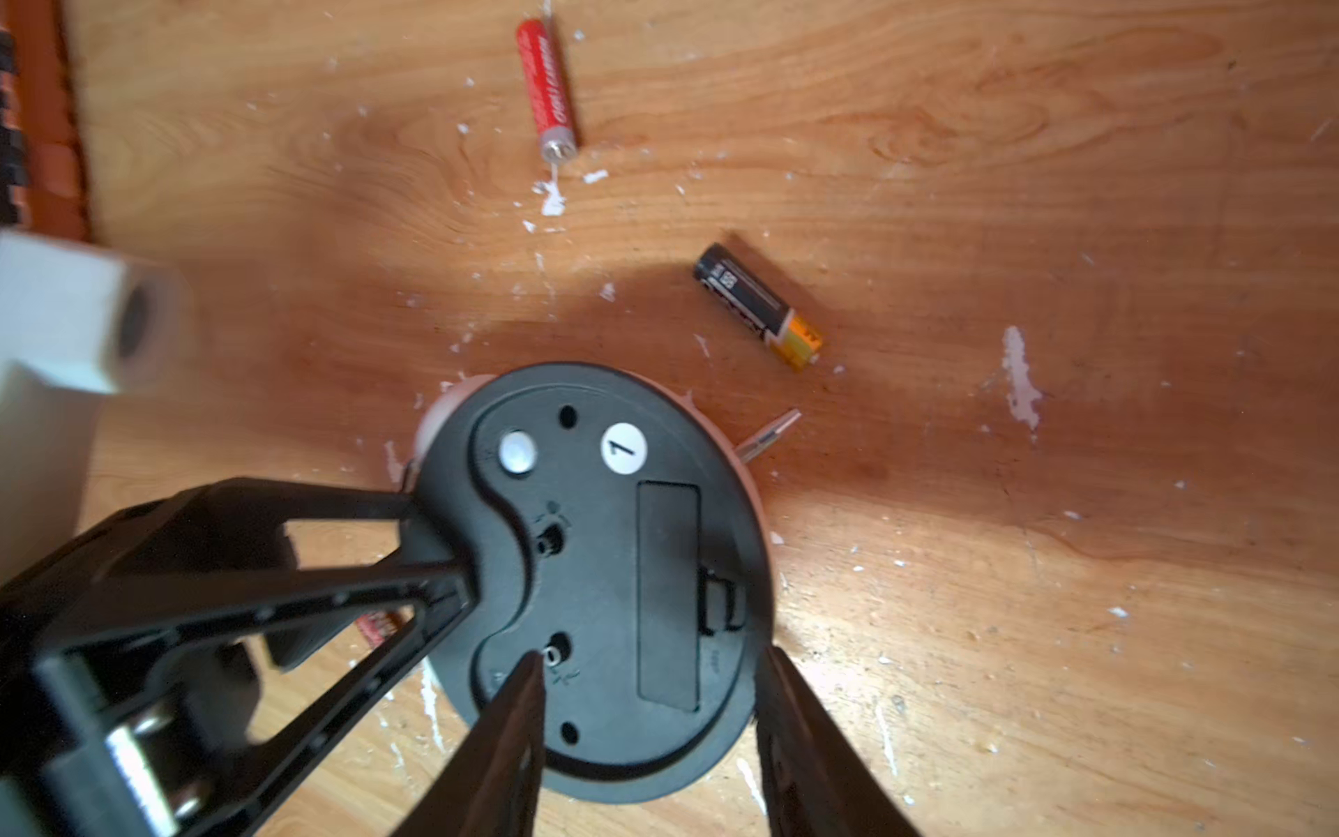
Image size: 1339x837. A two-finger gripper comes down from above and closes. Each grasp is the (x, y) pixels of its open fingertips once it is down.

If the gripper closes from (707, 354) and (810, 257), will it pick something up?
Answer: Yes

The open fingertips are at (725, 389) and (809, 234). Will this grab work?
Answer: Yes

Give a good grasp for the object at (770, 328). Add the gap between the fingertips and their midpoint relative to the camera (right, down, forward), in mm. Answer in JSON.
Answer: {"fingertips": [[725, 352], [798, 267]], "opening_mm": 36, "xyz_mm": [36, -31, 161]}

